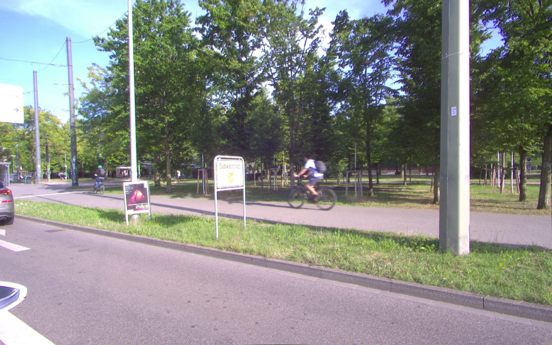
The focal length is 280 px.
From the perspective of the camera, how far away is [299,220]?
785cm

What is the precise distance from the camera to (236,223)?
7523 mm

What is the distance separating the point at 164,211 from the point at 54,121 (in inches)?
1749

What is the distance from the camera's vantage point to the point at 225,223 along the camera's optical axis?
7.34 m

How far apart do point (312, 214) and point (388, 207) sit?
3015 millimetres

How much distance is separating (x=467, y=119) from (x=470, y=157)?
1.94 ft

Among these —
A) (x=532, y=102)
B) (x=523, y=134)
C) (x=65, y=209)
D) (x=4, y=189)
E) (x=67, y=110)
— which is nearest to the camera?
(x=532, y=102)

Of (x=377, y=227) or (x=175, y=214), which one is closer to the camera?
(x=377, y=227)

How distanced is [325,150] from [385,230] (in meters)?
9.93

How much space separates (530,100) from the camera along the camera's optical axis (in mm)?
7374

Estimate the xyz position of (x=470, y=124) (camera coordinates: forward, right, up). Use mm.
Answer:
(4558, 3132, 821)

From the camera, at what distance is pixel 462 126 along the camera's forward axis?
4.56 meters

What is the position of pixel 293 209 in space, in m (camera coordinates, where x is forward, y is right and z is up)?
(9.72, 0.57, -1.04)

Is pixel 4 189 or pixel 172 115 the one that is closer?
pixel 4 189

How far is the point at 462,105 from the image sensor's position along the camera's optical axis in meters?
4.53

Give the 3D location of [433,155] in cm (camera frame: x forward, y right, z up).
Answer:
(967, 539, 72)

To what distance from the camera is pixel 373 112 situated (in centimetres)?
1210

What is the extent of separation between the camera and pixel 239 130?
48.7 ft

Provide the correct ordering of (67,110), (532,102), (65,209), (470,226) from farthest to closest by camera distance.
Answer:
(67,110)
(65,209)
(532,102)
(470,226)

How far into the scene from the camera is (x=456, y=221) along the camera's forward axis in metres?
4.59

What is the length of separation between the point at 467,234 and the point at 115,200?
14.7 m

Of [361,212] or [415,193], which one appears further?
[415,193]

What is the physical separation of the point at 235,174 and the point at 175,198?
8804 millimetres
